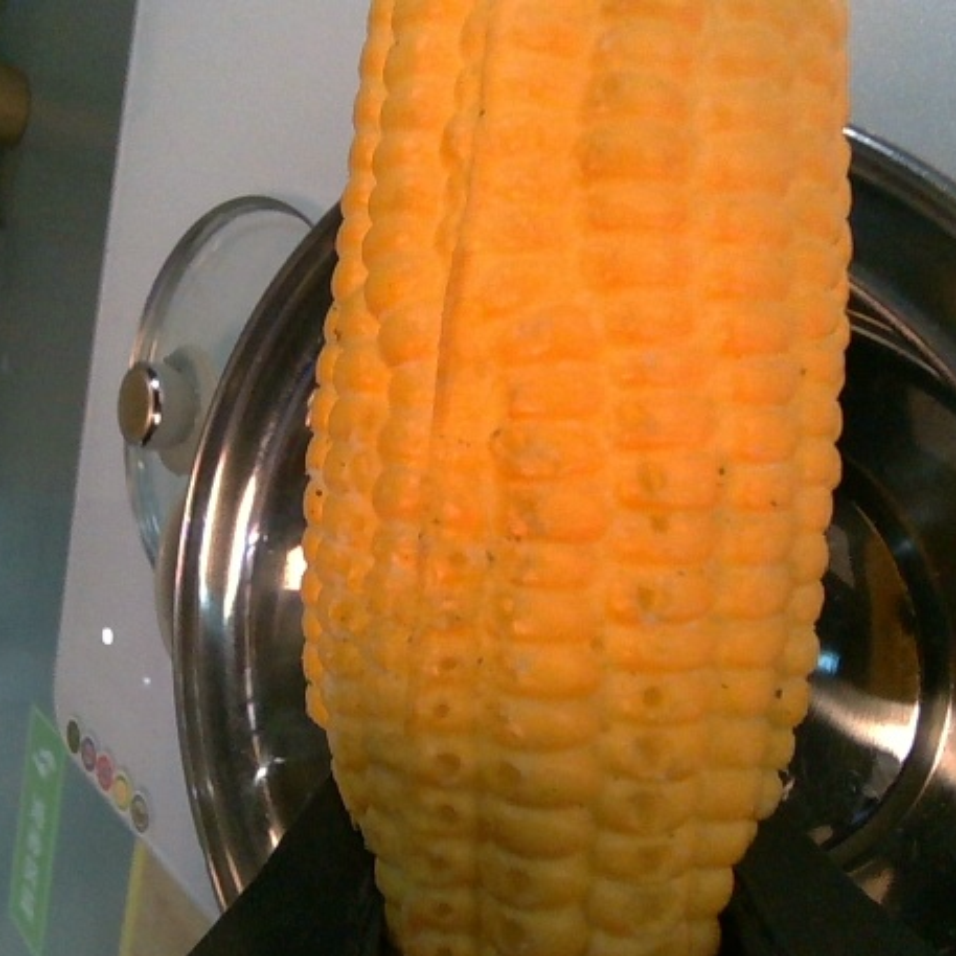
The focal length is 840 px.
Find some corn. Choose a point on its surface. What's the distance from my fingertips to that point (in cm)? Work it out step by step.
Where the fingertips would meet: at (520, 699), depth ≈ 10.0 cm
Corn: at (572, 459), depth ≈ 6.1 cm
Forward = object depth − fingertip depth = 6.1 − 10.0 = -3.9 cm
Right of the fingertips ≈ 0.1 cm
Down from the fingertips ≈ -2.6 cm
Straight-line distance = √(forward² + right² + down²) = √((-3.9)² + 0.1² + (-2.6)²) = 4.7 cm
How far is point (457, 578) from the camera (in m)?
0.064
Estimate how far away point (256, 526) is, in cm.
23.9
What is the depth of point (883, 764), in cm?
21.8
